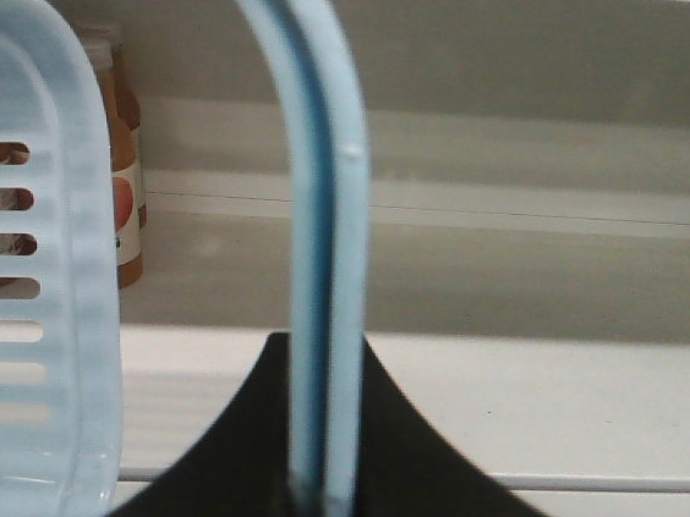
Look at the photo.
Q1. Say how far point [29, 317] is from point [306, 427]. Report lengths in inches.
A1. roughly 7.0 inches

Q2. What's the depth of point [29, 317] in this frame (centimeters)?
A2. Close to 22.4 centimeters.

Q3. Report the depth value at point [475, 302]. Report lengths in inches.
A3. Around 21.3 inches.

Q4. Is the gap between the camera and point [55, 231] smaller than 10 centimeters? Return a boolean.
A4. False

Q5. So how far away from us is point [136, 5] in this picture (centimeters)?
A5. Point [136, 5] sits about 53.4 centimeters away.

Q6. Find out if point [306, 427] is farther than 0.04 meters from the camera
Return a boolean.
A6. True

